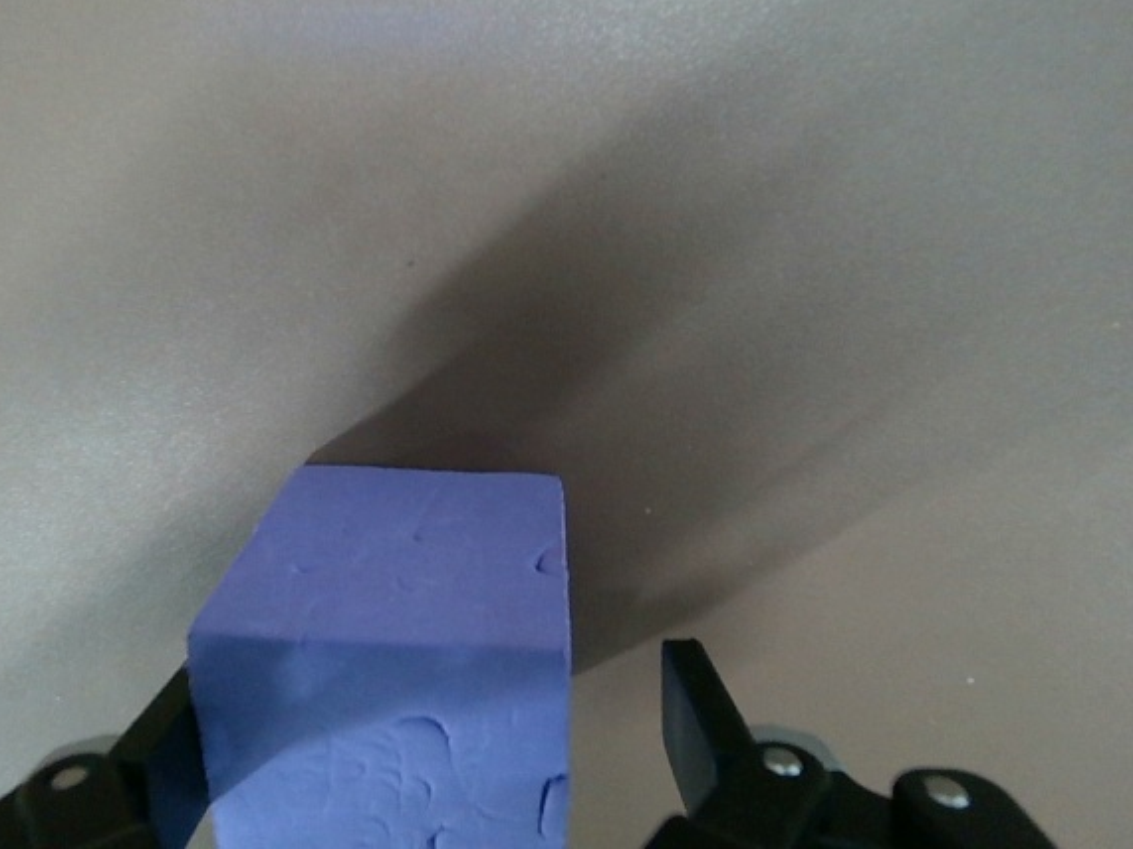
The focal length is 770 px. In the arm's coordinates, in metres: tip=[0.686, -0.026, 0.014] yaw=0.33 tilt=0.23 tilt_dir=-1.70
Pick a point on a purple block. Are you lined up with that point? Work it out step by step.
Purple block: at (395, 679)
Going straight down, the gripper lands at: (452, 655)
Error right in the image ≈ -0.002 m
Error up in the image ≈ 0.026 m (as if seen from straight overhead; perspective puts the point's pixel below the landing spot)
Image right, in the arm's axes = (cos(yaw), sin(yaw)) = (cos(0.33), sin(0.33)) = (0.946, 0.324)
Image up, in the arm's axes = (-sin(yaw), cos(yaw)) = (-0.324, 0.946)
Move = error right · image right + error up · image up = -0.002 · (0.946, 0.324) + 0.026 · (-0.324, 0.946) = (-0.010, 0.024) m
Target = tip + move = (0.686, -0.026) + (-0.010, 0.024) = (0.676, -0.002) m
Length of the move = √((-0.010)² + 0.024²) = 0.026 m
Lined up (within 0.02 m)? 0.026 ≥ 0.02, so no
